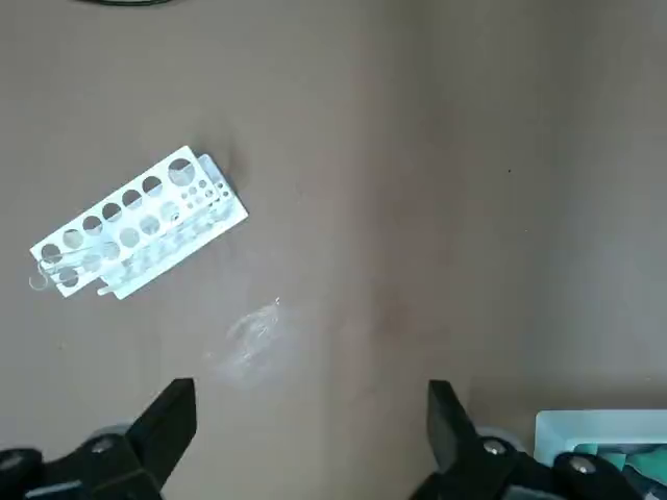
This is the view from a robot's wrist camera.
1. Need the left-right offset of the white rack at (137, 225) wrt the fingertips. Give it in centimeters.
left 22.5
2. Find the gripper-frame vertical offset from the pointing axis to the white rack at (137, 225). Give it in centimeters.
up 4.6
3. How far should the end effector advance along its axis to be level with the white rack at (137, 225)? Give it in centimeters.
31.2
